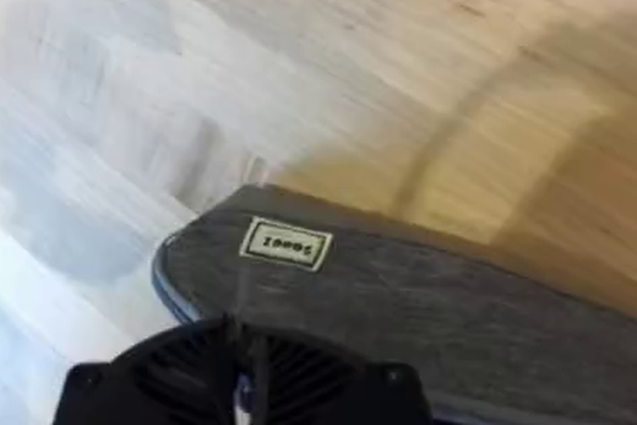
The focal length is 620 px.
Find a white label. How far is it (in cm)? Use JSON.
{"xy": [284, 243], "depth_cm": 25.7}
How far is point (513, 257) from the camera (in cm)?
26.8
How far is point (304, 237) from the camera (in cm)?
25.9
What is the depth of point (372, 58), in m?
0.276
